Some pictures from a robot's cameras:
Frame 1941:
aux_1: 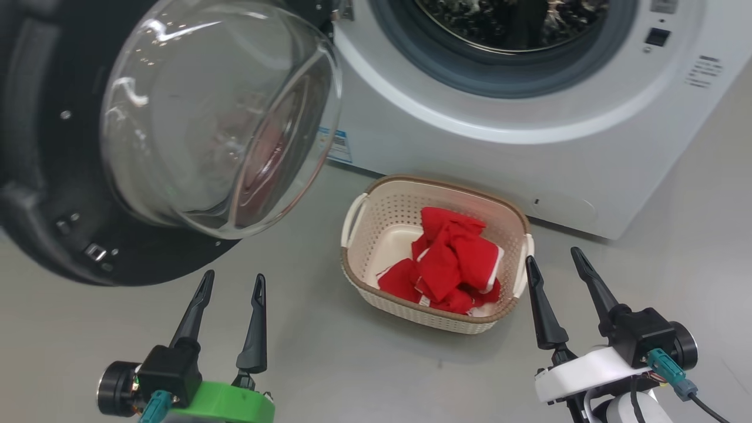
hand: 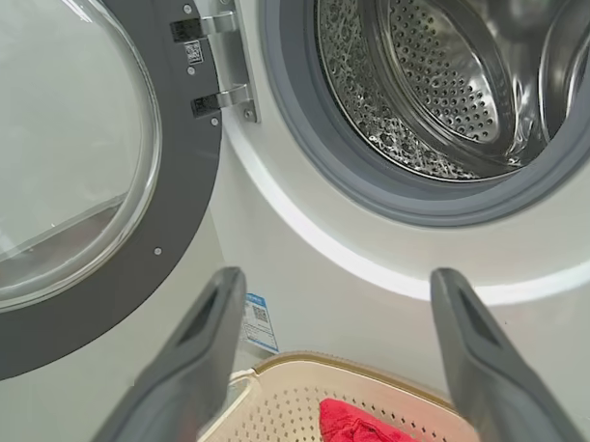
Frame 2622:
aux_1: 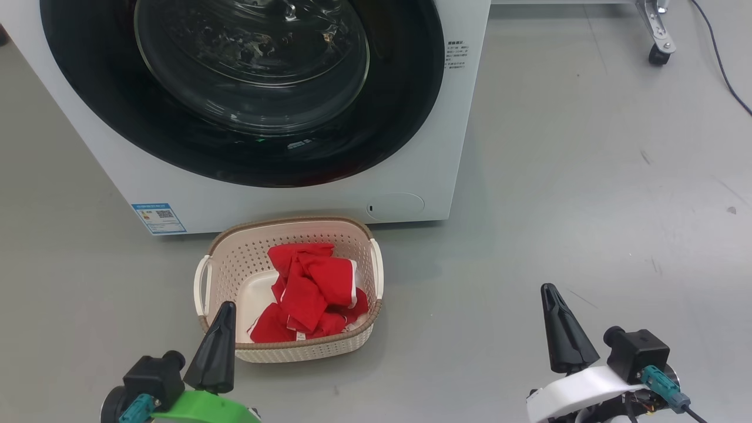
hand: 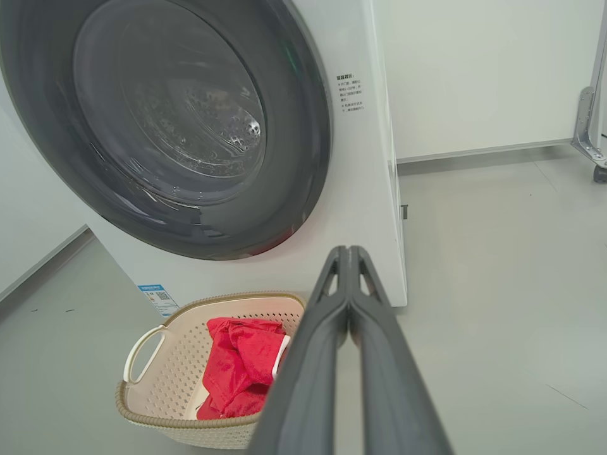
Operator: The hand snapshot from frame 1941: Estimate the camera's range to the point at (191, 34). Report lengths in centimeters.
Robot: around 44.4 cm
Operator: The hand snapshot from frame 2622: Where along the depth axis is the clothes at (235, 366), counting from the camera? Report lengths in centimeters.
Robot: around 44.7 cm
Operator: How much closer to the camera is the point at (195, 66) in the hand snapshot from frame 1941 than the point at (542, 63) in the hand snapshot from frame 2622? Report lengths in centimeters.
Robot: 30.1 cm
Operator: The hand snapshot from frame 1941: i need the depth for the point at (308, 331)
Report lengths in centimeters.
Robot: around 60.7 cm
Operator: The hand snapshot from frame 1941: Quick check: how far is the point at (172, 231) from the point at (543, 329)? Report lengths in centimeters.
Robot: around 35.5 cm
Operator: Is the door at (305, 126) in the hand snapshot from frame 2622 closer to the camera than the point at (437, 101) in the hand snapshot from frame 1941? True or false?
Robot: true
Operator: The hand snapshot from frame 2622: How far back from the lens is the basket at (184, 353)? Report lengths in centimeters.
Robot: around 57.9 cm
